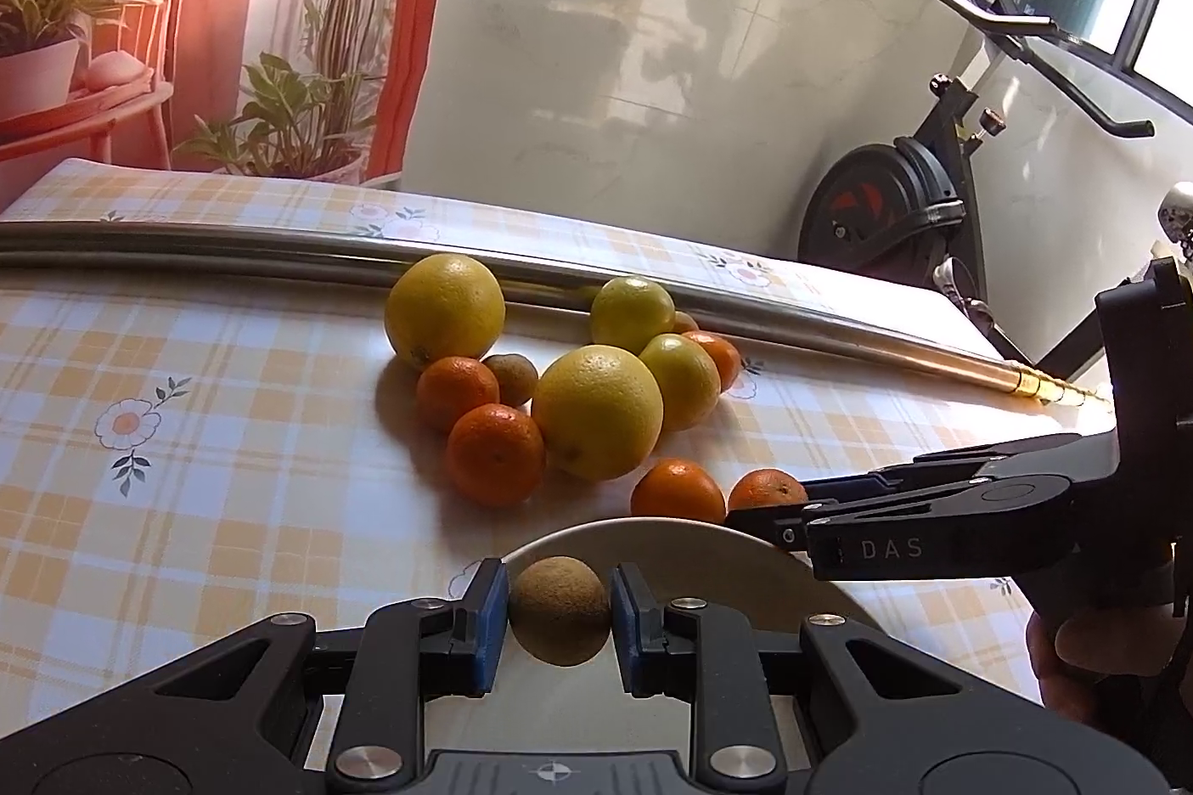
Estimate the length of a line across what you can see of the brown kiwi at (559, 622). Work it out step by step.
True span ~ 2.6 cm
Edge pixels: (559, 556), (559, 667)
Apparent span = 667 - 556 = 111 px
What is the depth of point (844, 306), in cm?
50.7
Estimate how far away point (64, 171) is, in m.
0.382
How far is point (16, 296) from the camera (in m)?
0.260
